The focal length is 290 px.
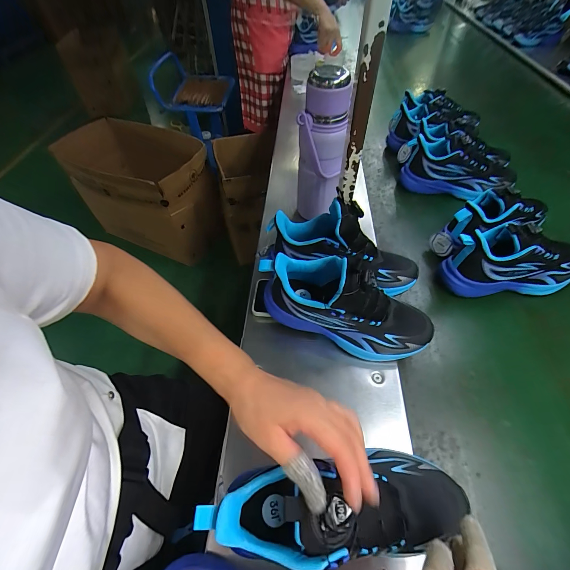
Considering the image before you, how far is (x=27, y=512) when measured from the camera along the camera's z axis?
158 mm

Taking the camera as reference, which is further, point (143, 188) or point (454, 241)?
point (143, 188)

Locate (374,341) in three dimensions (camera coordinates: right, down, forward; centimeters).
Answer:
(12.5, 7.8, 39.9)

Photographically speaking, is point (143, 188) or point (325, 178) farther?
point (143, 188)

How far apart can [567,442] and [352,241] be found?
1.288ft

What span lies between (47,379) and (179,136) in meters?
1.296

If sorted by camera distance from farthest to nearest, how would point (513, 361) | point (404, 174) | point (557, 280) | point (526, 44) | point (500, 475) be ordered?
point (526, 44), point (404, 174), point (557, 280), point (513, 361), point (500, 475)

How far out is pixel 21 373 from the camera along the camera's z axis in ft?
0.531

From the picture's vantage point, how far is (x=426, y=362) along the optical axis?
44.5cm

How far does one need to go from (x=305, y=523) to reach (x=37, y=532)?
0.173m

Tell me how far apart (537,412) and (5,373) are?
1.905 ft

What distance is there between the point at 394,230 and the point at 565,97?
103.5 cm

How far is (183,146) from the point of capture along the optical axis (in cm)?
122.9

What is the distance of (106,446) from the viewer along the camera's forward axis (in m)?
0.279

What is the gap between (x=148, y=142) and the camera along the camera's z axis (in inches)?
52.03

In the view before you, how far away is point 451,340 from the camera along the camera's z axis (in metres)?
0.475

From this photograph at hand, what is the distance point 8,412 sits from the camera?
0.158 m

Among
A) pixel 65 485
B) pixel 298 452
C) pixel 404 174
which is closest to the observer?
pixel 65 485

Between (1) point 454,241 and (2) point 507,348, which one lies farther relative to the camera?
(1) point 454,241

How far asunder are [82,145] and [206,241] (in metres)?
0.827

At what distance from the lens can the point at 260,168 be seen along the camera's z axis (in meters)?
1.330

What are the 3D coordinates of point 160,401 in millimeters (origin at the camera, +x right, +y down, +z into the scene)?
(-178, 166, 407)

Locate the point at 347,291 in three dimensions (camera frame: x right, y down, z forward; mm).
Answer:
(71, 7, 328)
